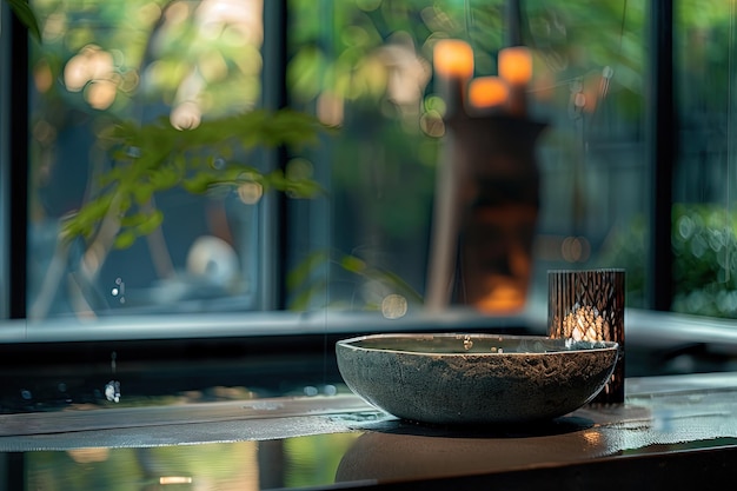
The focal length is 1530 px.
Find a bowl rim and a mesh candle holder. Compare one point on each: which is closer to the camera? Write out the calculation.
Bowl rim: at (475, 353), depth ≈ 160.0 cm
Mesh candle holder: at (590, 316), depth ≈ 177.6 cm
Compare the depths: 160.0 < 177.6
Closer: bowl rim
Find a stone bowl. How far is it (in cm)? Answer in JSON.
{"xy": [475, 376], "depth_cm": 153.8}
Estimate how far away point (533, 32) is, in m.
2.184
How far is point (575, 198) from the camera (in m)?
2.199
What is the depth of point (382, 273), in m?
2.082
